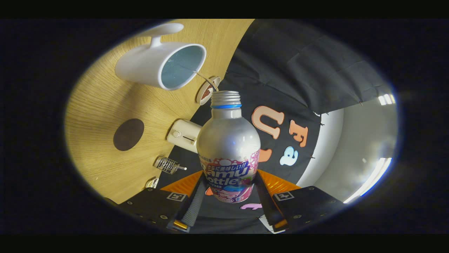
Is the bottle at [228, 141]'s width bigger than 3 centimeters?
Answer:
Yes.
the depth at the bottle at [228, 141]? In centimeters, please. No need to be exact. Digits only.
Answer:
9
